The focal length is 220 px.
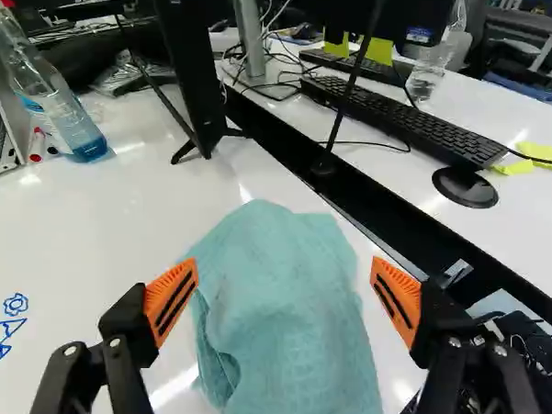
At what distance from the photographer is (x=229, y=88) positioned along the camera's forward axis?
603mm

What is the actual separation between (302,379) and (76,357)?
0.119 metres

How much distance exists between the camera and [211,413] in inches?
6.44

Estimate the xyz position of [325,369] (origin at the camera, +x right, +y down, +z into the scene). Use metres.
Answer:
(0.031, 0.102, 0.132)

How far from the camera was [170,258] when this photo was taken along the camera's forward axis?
0.260m

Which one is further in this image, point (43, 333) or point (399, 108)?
point (399, 108)

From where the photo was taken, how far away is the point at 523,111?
19.43 inches

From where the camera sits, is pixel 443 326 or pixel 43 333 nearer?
pixel 443 326

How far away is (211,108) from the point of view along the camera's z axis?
306 millimetres

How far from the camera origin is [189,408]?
0.544 ft

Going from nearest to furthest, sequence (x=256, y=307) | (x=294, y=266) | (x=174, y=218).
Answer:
(x=256, y=307), (x=294, y=266), (x=174, y=218)

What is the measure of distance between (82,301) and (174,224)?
4.85 inches

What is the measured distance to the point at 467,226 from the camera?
0.278 metres

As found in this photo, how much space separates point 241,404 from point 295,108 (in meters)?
0.518

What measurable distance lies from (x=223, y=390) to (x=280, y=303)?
0.301 ft

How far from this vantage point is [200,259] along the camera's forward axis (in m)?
0.230

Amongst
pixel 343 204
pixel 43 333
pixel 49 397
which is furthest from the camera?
pixel 343 204

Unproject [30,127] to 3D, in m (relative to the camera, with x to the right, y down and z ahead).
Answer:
(-0.491, -0.160, 0.439)

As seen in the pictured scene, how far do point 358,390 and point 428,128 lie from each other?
0.419 m

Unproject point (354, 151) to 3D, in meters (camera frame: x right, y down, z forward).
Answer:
(0.140, -0.100, 0.394)

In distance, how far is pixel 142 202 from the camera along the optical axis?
32.5cm

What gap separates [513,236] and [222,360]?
0.370 meters

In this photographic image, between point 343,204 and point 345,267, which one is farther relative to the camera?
point 343,204
